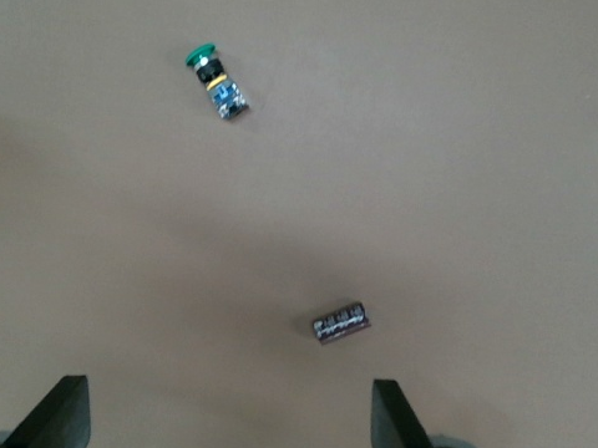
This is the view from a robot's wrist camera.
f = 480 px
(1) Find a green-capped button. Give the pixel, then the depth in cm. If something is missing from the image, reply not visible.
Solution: (x=214, y=81), 50.9 centimetres
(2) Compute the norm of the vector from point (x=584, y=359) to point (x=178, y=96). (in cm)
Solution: 55.9 centimetres
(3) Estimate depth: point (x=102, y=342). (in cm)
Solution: 58.5 centimetres
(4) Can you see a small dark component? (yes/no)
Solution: yes
